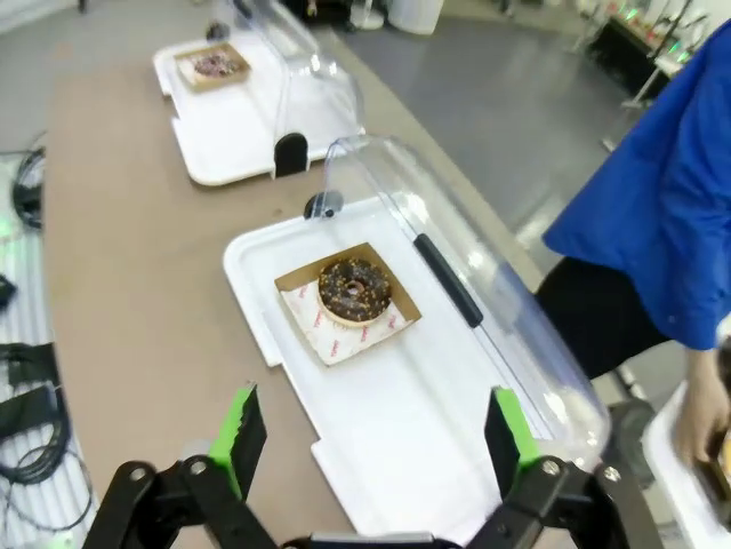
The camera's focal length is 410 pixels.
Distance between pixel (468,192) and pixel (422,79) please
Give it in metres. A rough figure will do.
1.07 metres
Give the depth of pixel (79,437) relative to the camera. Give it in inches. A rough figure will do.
15 inches
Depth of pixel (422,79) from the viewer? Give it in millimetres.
2576 millimetres
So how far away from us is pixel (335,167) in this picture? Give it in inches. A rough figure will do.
18 inches
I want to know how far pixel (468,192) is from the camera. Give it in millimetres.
2057 millimetres
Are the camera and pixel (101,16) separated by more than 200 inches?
no
